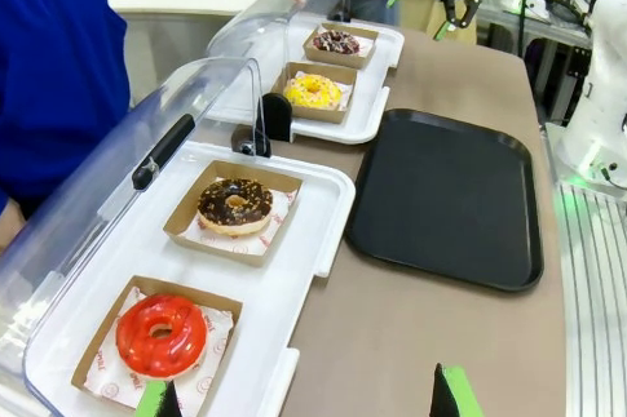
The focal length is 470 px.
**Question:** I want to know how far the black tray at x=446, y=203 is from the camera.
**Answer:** Roughly 62.1 centimeters

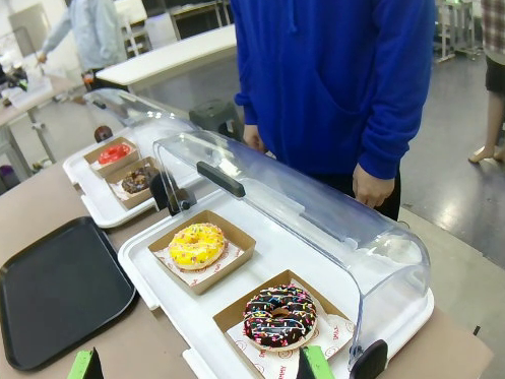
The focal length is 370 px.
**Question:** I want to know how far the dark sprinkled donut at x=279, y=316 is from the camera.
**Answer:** Roughly 44.6 centimeters

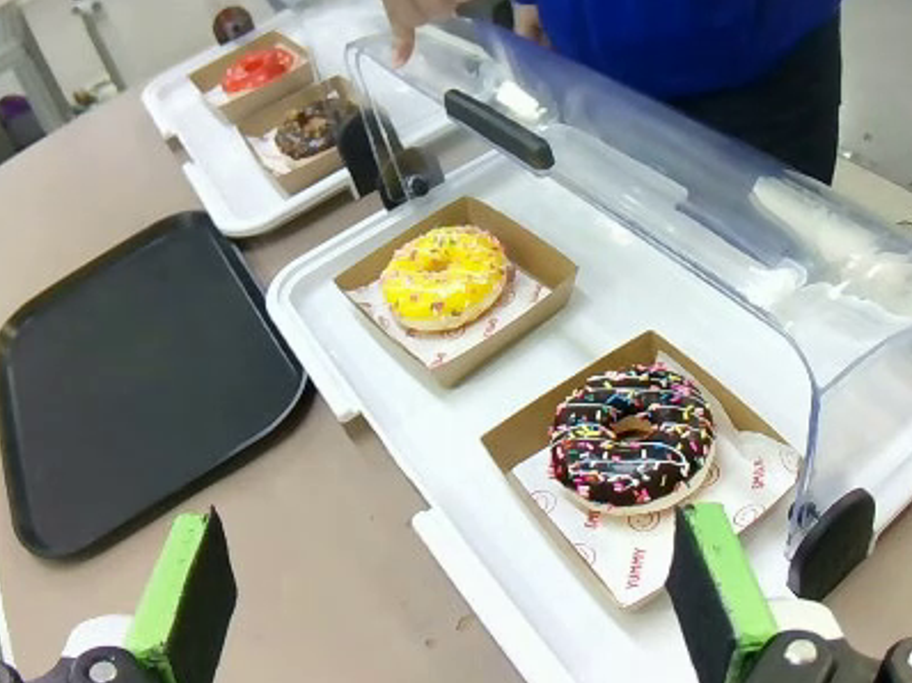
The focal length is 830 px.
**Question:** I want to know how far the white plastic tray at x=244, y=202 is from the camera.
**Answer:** Roughly 78.1 centimeters

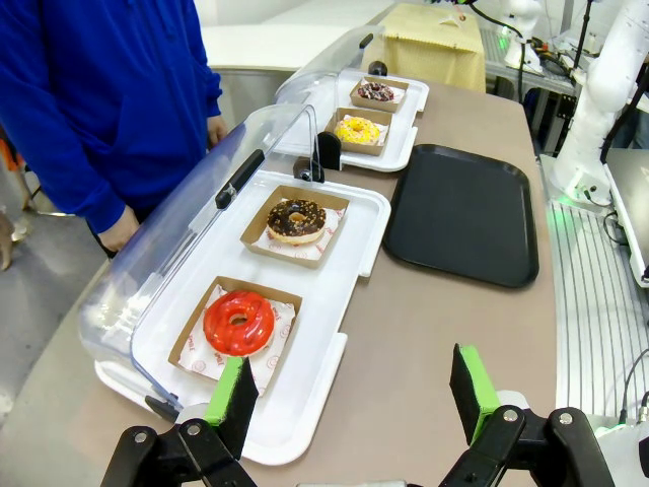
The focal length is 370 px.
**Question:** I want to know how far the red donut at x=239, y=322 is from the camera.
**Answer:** Roughly 45.6 centimeters

